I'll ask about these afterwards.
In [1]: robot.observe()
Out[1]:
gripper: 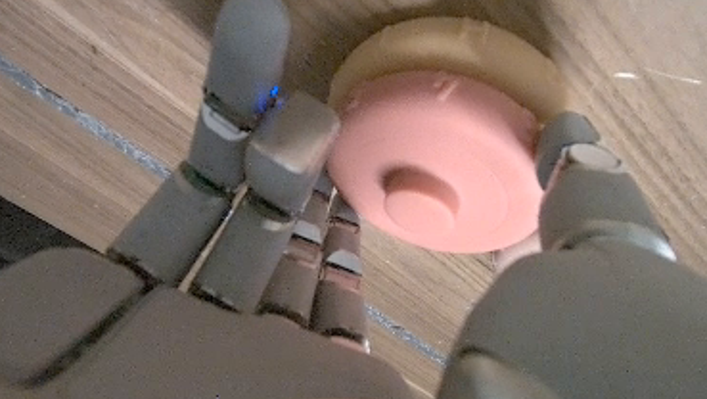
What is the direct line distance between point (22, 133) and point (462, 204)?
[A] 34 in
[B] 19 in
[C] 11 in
C
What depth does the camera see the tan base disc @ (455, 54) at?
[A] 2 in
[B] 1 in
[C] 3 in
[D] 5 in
D
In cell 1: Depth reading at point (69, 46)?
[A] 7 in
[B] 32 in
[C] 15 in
A
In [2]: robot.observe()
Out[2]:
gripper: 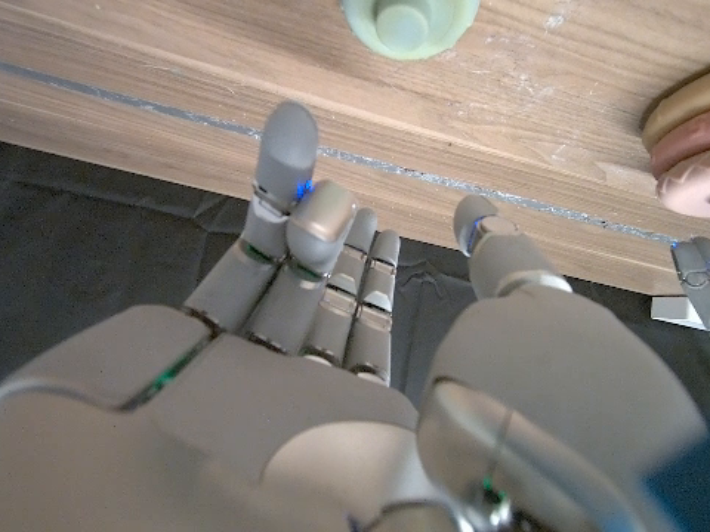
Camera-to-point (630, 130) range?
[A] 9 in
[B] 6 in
A
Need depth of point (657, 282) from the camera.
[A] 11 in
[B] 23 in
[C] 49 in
B
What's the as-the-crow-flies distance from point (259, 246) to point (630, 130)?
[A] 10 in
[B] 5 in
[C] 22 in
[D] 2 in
A
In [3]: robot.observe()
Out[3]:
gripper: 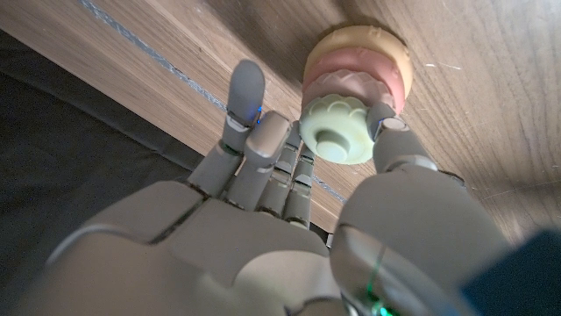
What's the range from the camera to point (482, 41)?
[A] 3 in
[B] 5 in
B
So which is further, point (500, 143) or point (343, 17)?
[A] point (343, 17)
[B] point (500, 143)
B
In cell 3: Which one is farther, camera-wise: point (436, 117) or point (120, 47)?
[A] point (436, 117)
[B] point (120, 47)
B
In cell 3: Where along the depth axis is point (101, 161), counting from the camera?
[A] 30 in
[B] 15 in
B
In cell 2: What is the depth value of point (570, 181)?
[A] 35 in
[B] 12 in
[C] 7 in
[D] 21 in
B
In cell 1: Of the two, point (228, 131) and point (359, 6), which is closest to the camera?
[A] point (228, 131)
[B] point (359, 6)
A
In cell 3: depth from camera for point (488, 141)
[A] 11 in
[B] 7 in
B
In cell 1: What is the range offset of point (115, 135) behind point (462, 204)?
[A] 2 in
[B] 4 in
B
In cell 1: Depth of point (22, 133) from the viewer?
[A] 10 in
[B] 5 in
A
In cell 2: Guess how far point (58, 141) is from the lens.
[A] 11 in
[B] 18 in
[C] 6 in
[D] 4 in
B
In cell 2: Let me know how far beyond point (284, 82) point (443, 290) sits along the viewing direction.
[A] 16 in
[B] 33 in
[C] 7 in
A
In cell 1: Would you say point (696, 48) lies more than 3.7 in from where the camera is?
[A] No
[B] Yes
B
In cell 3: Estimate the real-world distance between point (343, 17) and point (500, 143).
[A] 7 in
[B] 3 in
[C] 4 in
A
